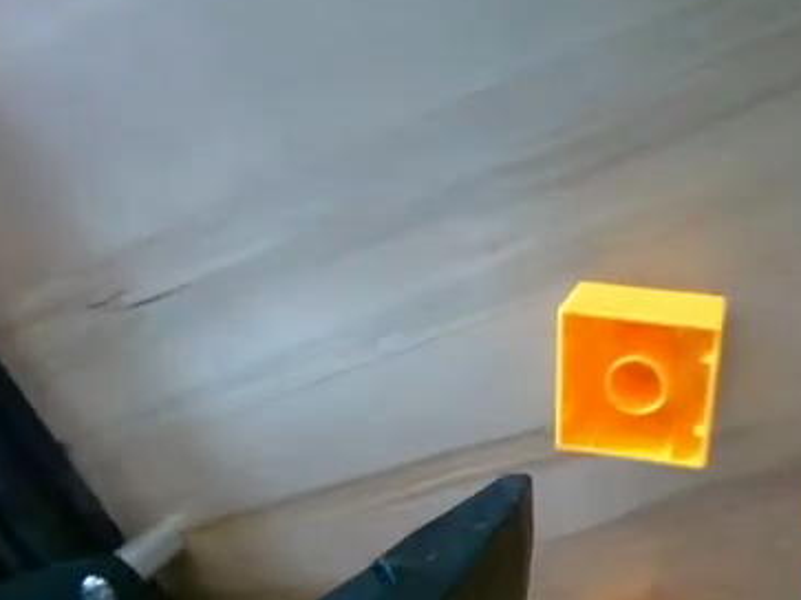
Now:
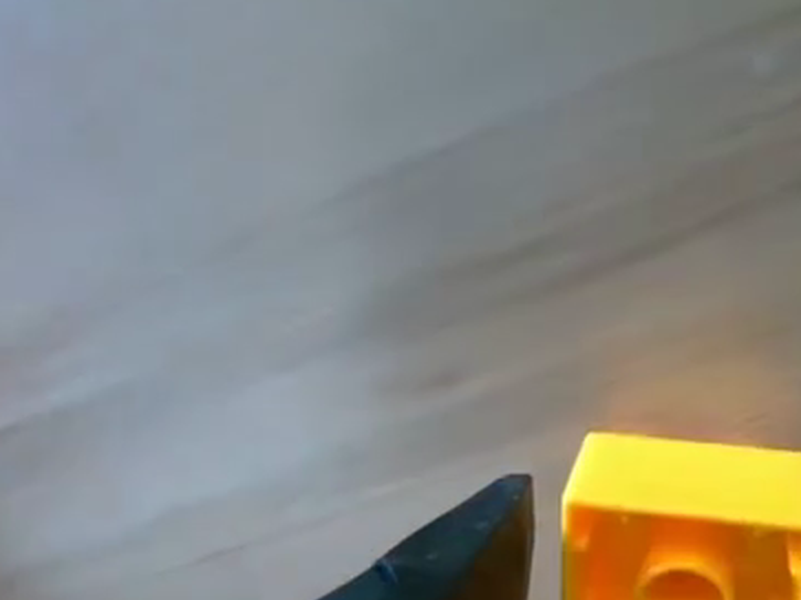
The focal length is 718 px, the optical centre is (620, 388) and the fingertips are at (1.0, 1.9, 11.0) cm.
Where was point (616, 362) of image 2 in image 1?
[605, 235]
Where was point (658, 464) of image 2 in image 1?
[627, 297]
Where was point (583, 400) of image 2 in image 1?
[584, 261]
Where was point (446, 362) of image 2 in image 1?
[493, 234]
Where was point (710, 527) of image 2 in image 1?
[654, 330]
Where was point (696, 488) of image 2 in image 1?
[648, 309]
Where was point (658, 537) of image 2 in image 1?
[621, 337]
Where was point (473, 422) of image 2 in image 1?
[509, 276]
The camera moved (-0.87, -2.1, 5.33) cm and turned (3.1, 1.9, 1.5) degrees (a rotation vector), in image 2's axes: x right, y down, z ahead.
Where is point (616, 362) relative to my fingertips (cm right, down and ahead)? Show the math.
In image 1: (605, 235)
Lens distortion: small
With the camera's turn undone = (605, 235) rotated by (-3.1, -1.9, -1.5) degrees = (578, 276)
Parallax in y = 276 - 362 = -86 px
Pixels from centre = 276 - 388 = -112 px
Depth = (focal length * move down - pixels from centre * move ahead) / parallax = (718 * (-2.1) - (-112) * 5.33) / (-86) = (-1507.8 - (-596.96)) / (-86) = -910.84 / (-86) = 10.6 cm
Right of the camera = (x - centre x) * depth / focal length = (616 - 620) * 10.6 / 718 = -0.1 cm
Down from the camera = (y - centre y) * depth / focal length = (362 - 388) * 10.6 / 718 = -0.4 cm
Offset = (right, down, depth) - fingertips = (-0.1, -0.4, 10.6) - (1.0, 1.9, 11.0) = (-1.1, -2.3, -0.4) cm
Would closing now pinch that exact spot? no
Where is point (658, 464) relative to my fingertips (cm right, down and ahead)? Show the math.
In image 1: (627, 297)
Lens distortion: small
With the camera's turn undone = (627, 297) rotated by (-3.1, -1.9, -1.5) degrees = (601, 336)
Parallax in y = 336 - 464 = -128 px
Pixels from centre = 336 - 388 = -52 px
Depth = (focal length * move down - pixels from centre * move ahead) / parallax = (718 * (-2.1) - (-52) * 5.33) / (-128) = (-1507.8 - (-277.16)) / (-128) = -1230.64 / (-128) = 9.6 cm
Right of the camera = (x - centre x) * depth / focal length = (658 - 620) * 9.6 / 718 = 0.5 cm
Down from the camera = (y - centre y) * depth / focal length = (464 - 388) * 9.6 / 718 = 1.0 cm
Offset = (right, down, depth) - fingertips = (0.5, 1.0, 9.6) - (1.0, 1.9, 11.0) = (-0.5, -0.9, -1.4) cm
Would closing now pinch that exact spot? maybe
